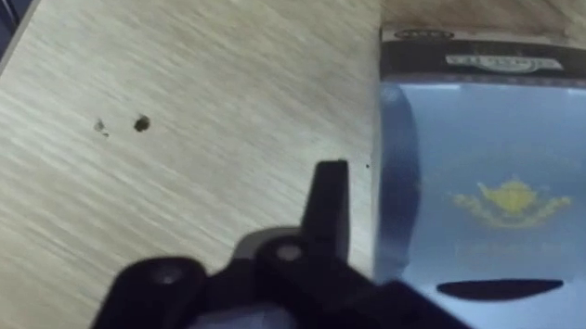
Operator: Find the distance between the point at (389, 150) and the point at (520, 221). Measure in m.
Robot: 0.034 m.
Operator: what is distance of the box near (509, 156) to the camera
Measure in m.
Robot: 0.145 m.
